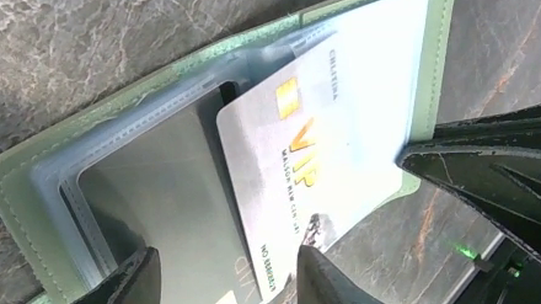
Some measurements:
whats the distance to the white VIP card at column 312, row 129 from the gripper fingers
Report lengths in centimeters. 5.5 centimeters
